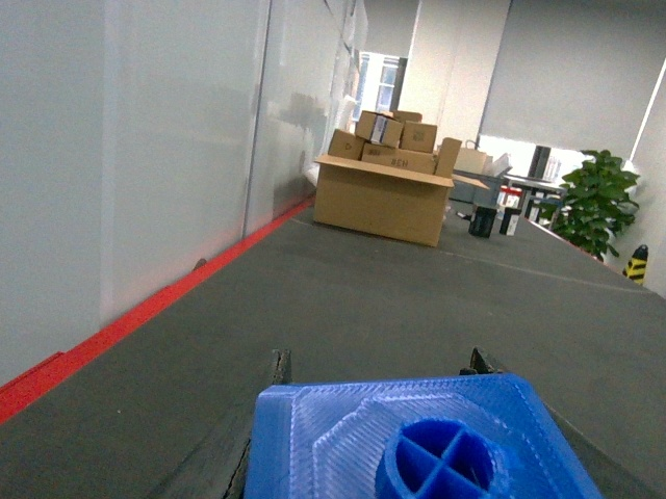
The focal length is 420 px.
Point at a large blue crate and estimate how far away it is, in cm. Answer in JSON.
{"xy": [470, 437], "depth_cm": 6.3}
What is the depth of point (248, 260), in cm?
103.5
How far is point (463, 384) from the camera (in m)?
0.07
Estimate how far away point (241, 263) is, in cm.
101.1
